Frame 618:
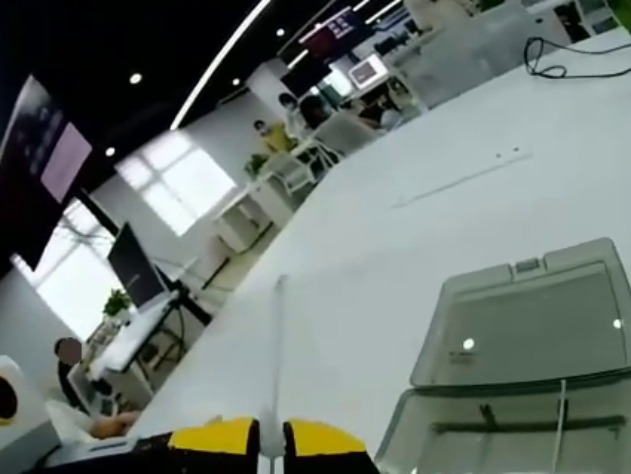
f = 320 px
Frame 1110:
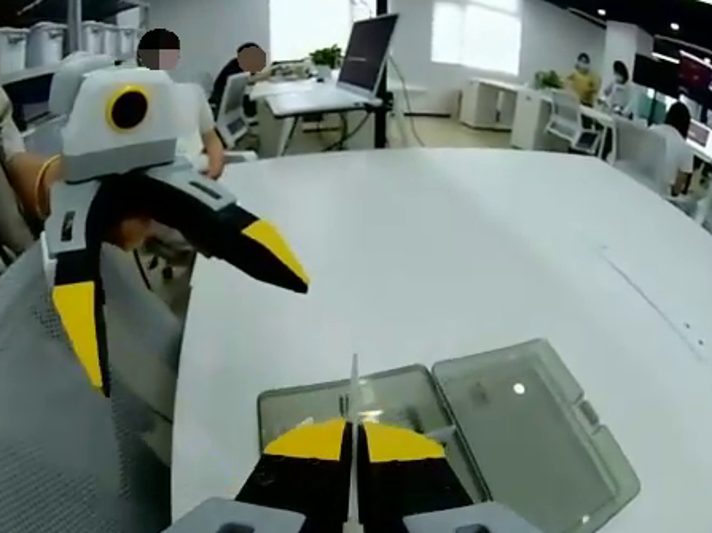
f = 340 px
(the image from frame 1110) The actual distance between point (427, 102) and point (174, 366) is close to 502.9 cm.
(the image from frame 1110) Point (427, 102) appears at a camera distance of 446.8 cm.
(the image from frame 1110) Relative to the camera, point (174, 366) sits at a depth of 29.4 cm.
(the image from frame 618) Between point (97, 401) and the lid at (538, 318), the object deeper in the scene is point (97, 401).
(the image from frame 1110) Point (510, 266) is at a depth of 39.4 cm.
